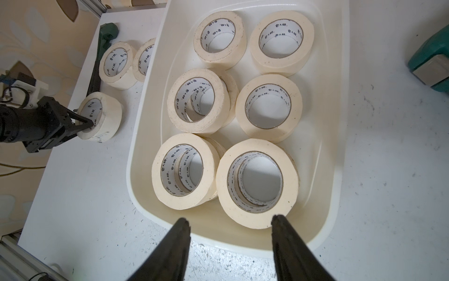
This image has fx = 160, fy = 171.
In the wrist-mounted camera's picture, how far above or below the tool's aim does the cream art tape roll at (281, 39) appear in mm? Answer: Up by 114 mm
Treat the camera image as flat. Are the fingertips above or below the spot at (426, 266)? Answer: Above
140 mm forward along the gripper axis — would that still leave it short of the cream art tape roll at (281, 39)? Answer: Yes
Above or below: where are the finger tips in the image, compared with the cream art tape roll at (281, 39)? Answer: Below
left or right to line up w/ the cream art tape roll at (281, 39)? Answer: Right
